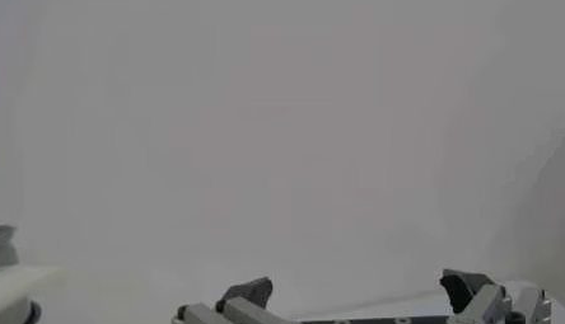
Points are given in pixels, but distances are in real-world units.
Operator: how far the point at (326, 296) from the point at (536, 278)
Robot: 31.2 centimetres
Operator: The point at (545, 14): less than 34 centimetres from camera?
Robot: nope
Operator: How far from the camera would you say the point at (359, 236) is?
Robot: 58.6 centimetres
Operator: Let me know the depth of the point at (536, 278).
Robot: 56.6 centimetres
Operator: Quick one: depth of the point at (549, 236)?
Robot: 55.9 centimetres
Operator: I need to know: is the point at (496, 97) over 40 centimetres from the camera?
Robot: yep
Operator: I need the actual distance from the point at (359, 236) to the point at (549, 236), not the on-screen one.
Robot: 27.8 centimetres
